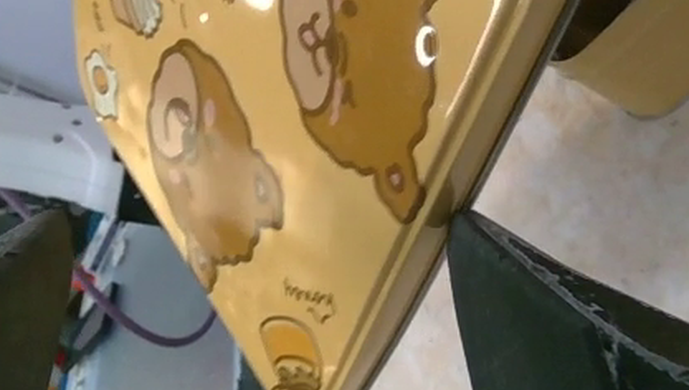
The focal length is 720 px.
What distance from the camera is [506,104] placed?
13.0 centimetres

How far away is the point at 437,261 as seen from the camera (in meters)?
0.161

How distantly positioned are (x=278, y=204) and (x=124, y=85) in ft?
0.334

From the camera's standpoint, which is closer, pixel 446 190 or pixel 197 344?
pixel 446 190

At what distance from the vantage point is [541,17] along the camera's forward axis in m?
0.115

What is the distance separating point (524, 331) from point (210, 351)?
1.780 feet

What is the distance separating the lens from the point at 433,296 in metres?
0.413

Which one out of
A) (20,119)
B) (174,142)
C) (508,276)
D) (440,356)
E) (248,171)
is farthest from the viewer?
(20,119)

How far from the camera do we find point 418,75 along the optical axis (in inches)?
5.26

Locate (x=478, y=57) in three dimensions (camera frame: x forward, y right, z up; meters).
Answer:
(0.122, 0.022, 0.023)

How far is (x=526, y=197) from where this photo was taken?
1.237 feet

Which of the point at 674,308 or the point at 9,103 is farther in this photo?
the point at 9,103

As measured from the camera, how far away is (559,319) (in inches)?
3.86

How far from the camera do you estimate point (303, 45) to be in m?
0.158

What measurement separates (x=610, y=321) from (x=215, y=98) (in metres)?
0.134

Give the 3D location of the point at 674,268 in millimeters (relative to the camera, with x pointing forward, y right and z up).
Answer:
(296, 129, -28)

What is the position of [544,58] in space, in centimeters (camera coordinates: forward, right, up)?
(12.4, 3.4, 2.4)

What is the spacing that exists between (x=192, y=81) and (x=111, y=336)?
72.5 cm

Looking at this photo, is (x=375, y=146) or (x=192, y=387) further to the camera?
(x=192, y=387)

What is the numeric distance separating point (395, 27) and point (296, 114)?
1.70 inches

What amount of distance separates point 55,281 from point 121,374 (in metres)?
0.703

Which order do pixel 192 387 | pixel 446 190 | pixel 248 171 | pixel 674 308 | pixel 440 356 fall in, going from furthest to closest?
pixel 192 387
pixel 440 356
pixel 674 308
pixel 248 171
pixel 446 190

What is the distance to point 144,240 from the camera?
35.16 inches
